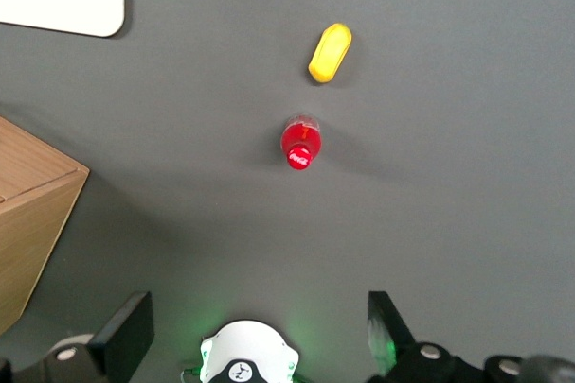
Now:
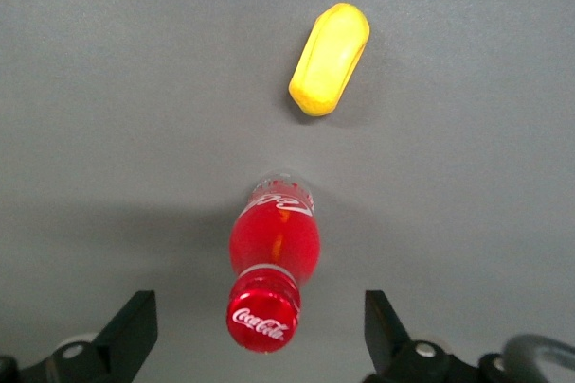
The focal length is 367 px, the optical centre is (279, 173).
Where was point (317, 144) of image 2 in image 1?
[322, 97]
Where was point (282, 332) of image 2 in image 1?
[306, 162]
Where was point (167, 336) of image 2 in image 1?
[236, 203]
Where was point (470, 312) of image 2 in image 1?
[404, 193]
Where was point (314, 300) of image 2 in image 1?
[318, 184]
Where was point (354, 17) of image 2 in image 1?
[344, 31]
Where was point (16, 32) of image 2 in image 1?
[159, 32]
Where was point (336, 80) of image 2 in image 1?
[333, 65]
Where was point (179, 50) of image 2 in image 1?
[248, 43]
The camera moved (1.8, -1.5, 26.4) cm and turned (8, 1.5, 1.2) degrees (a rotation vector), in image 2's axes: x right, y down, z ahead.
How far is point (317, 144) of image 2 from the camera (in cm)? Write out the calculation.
In image 1: (322, 97)
Lens distortion: small
With the camera's turn undone = (322, 97) rotated by (-8, -1.5, -1.2) degrees = (311, 149)
Parallax in x = 311 - 317 = -6 px, too small to triangulate
Estimated depth ~ 30.4 cm
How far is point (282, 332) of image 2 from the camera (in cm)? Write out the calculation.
In image 1: (306, 162)
Lens distortion: small
With the camera's turn undone = (306, 162) rotated by (-8, -1.5, -1.2) degrees = (297, 213)
Parallax in y = 213 - 332 = -119 px
Pixels from centre = 213 - 173 = 40 px
Depth = (focal length * move down - pixels from centre * move ahead) / parallax = (367 * (-1.5) - 40 * 26.4) / (-119) = (-550.5 - 1056) / (-119) = -1606.5 / (-119) = 13.5 cm
